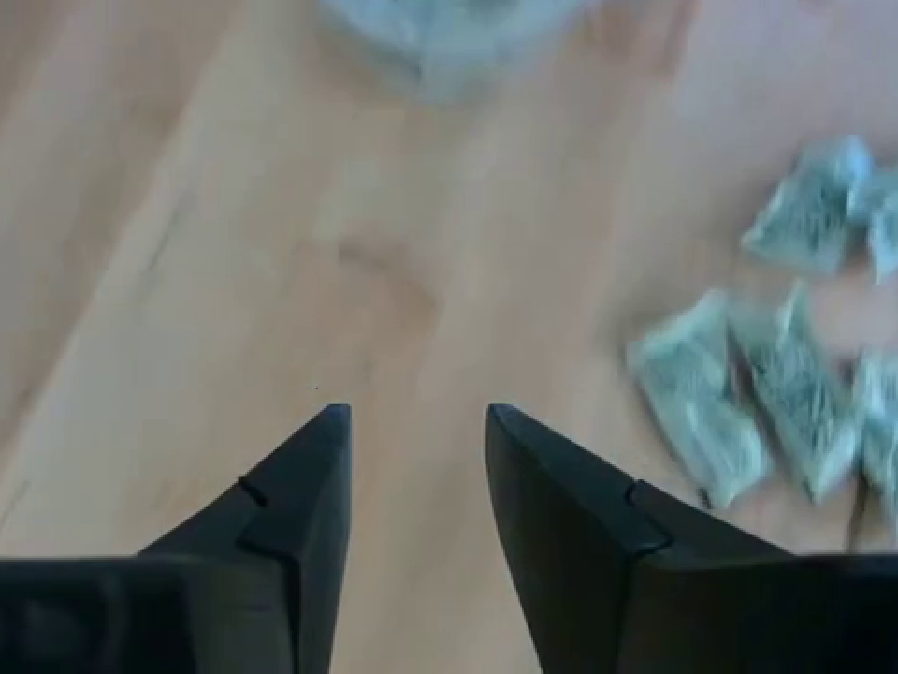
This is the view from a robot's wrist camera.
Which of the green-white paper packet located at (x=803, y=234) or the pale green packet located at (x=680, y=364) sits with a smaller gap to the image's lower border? The pale green packet
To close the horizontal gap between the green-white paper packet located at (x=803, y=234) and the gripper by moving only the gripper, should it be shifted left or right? Right
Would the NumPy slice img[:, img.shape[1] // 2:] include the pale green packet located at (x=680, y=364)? Yes
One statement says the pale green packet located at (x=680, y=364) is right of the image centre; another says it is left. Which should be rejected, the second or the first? The second
